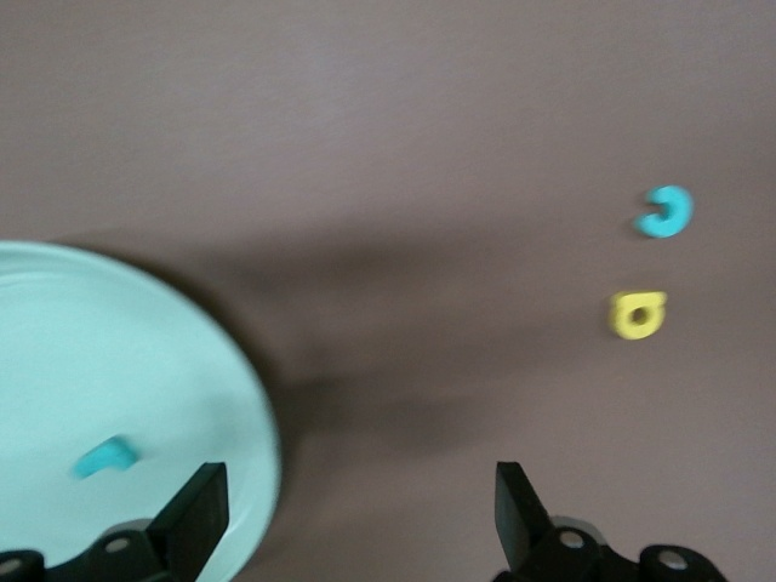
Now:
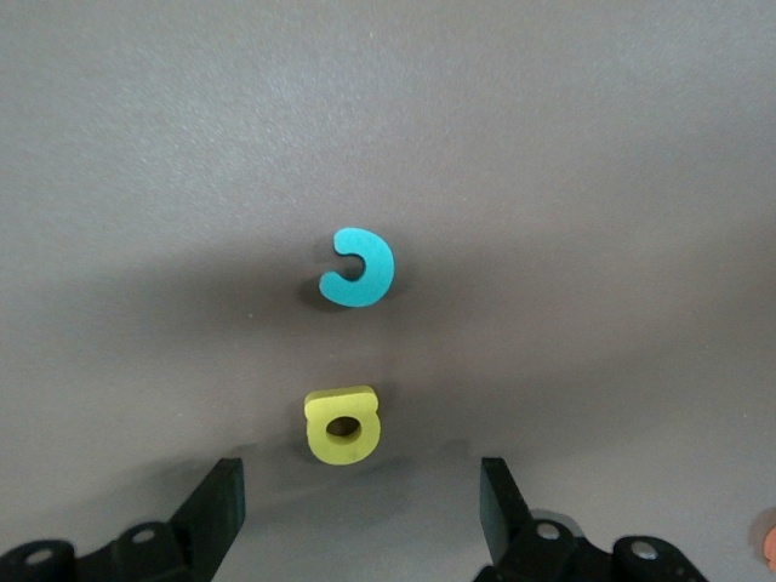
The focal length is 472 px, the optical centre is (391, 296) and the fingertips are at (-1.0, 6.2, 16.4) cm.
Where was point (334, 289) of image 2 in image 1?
[650, 225]
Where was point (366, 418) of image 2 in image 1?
[656, 309]
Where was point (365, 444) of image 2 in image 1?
[650, 326]
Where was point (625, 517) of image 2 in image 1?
out of view
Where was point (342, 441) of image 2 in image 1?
[635, 324]
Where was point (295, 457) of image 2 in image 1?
[599, 335]
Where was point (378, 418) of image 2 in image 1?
[664, 309]
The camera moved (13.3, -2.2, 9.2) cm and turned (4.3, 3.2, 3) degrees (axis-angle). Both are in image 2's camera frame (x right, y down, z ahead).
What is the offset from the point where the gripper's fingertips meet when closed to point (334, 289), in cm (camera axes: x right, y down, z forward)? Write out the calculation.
Match in image 1: (650, 225)
Lens distortion: small
With the camera's turn undone = (650, 225) rotated by (-4.3, -3.2, -3) degrees = (612, 250)
Parallax in x = 612 - 334 = 278 px
Pixels from centre = 612 - 391 = 221 px
Depth = (focal length · move right - pixels from centre · move ahead) / parallax = (472 · 13.3 - 221 · 9.2) / 278 = (6277.6 - 2033.2) / 278 = 4244.4 / 278 = 15.3 cm
Right of the camera = (x - centre x) · depth / focal length = (334 - 391) · 15.3 / 472 = -1.8 cm
Down from the camera = (y - centre y) · depth / focal length = (289 - 296) · 15.3 / 472 = -0.2 cm
Offset = (right, down, depth) - fingertips = (-1.8, -0.2, 15.3) - (-1.0, 6.2, 16.4) = (-0.8, -6.4, -1.1) cm
If I closed now, would that point be between the fingertips? no
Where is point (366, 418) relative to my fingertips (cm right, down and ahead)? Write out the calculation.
Match in image 1: (656, 309)
Lens distortion: small
With the camera's turn undone = (656, 309) rotated by (-4.3, -3.2, -3) degrees = (624, 331)
Parallax in x = 624 - 366 = 258 px
Pixels from centre = 624 - 391 = 233 px
Depth = (focal length · move right - pixels from centre · move ahead) / parallax = (472 · 13.3 - 233 · 9.2) / 258 = (6277.6 - 2143.6) / 258 = 4134 / 258 = 16.0 cm
Right of the camera = (x - centre x) · depth / focal length = (366 - 391) · 16.0 / 472 = -0.8 cm
Down from the camera = (y - centre y) · depth / focal length = (418 - 296) · 16.0 / 472 = 4.1 cm
Offset = (right, down, depth) - fingertips = (-0.8, 4.1, 16.0) - (-1.0, 6.2, 16.4) = (0.2, -2.1, -0.4) cm
If I closed now, would that point be between the fingertips? no
